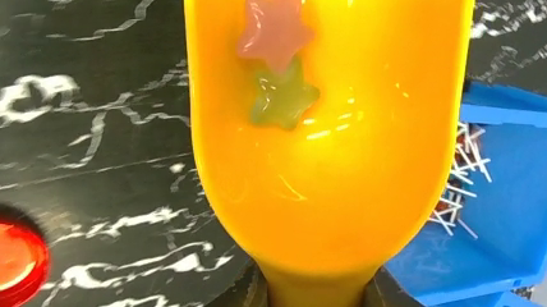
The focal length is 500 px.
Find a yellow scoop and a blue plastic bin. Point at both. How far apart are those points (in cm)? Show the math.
Yellow scoop: pixel (321, 198), depth: about 11.8 cm
Blue plastic bin: pixel (539, 143), depth: about 42.5 cm
Gap across the image: about 19.1 cm
Depth gap = 42.5 - 11.8 = 30.7 cm
Straight-line distance = sqrt(gap across the image^2 + depth gap^2) = sqrt(19.1^2 + 30.7^2) = 36.2 cm
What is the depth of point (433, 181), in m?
0.117
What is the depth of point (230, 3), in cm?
11.1
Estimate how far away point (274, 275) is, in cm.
11.7
